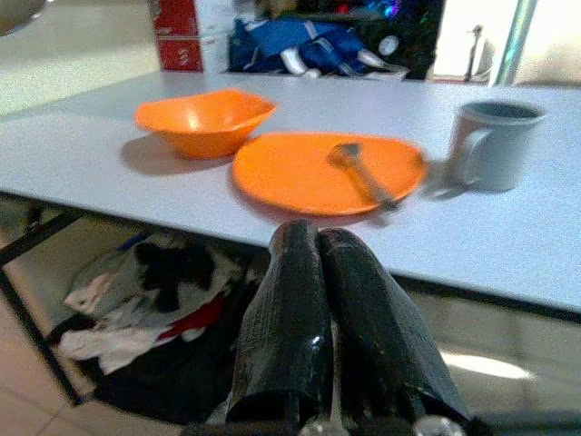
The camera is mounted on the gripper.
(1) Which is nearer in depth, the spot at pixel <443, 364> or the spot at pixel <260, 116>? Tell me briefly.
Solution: Going with the spot at pixel <443, 364>.
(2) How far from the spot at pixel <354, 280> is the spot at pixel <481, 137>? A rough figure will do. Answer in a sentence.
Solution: I get 0.35 m.
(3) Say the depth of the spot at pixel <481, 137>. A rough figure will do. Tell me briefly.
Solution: Roughly 0.36 m from the viewpoint.
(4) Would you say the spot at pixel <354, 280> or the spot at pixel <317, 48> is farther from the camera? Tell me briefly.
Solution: The spot at pixel <317, 48>.
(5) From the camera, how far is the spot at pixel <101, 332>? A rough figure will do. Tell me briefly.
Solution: Roughly 0.81 m from the viewpoint.
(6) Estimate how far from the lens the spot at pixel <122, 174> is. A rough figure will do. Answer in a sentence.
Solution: It's about 0.45 m away.
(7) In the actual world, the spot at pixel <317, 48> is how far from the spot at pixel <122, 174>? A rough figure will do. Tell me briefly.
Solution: Close to 0.73 m.
